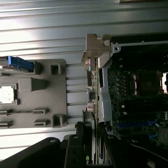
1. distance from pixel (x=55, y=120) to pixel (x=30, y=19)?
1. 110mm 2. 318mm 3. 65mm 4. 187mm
2
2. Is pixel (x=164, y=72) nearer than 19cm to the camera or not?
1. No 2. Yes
1
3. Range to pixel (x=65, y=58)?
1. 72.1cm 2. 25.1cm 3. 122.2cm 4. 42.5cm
4
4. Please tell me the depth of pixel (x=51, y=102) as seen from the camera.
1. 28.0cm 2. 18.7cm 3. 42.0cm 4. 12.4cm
3
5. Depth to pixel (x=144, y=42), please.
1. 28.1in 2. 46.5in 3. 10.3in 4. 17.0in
3
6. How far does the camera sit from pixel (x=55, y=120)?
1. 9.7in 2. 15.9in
2
